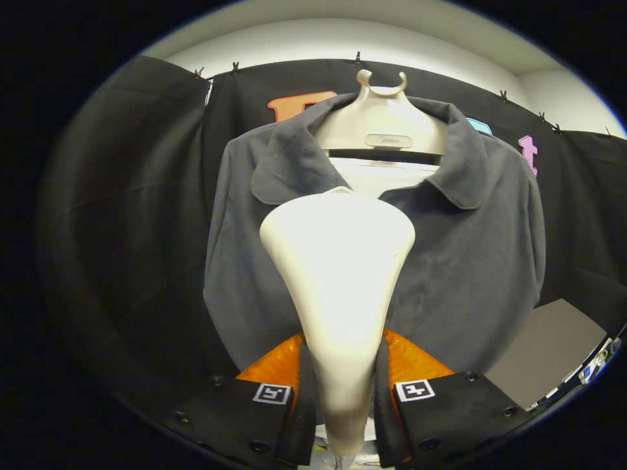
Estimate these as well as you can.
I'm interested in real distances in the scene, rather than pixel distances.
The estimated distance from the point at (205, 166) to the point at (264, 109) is 31.7 cm.
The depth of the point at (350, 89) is 56.4 cm.
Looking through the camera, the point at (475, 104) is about 51.2 cm away.
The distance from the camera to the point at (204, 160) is 67.2 cm.
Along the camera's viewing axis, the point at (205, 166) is 67.6 cm out.
